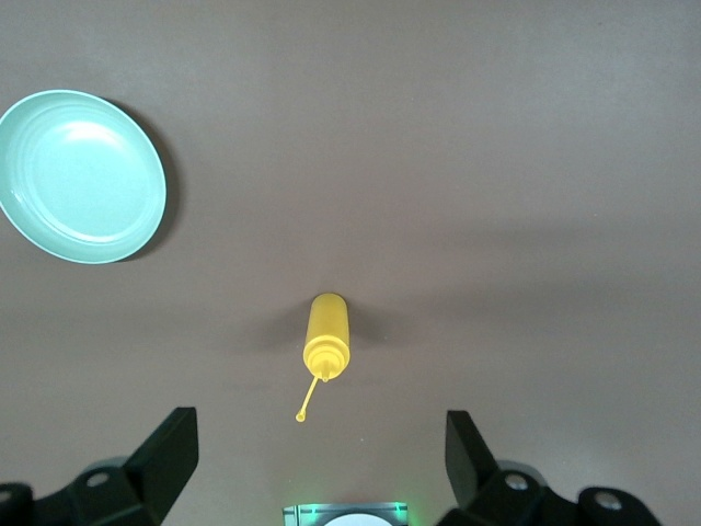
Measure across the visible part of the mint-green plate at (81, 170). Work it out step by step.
Physical size ≈ 19.6 cm
Opposite edges: (83, 93), (83, 262)
Size in pixels = 262 − 93 = 169 px
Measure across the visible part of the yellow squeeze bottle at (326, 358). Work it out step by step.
Physical size ≈ 4.6 cm
Opposite edges: (304, 355), (348, 361)
Size in pixels = √((348 − 304)² + (361 − 355)²) = 44 px
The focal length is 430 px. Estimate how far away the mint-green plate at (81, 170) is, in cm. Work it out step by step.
Depth = focal length × physical size / size in pixels = 430 × 19.6 / 169 = 49.9 cm
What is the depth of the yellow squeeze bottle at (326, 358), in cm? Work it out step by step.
Depth = focal length × physical size / size in pixels = 430 × 4.6 / 44 = 45.0 cm
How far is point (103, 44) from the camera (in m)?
0.469
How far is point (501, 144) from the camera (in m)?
0.509
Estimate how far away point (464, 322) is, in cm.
57.6
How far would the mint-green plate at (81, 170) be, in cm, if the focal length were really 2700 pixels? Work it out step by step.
Depth = focal length × physical size / size in pixels = 2700 × 19.6 / 169 = 313.1 cm
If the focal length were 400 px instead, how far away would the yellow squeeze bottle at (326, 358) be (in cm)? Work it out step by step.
Depth = focal length × physical size / size in pixels = 400 × 4.6 / 44 = 41.8 cm
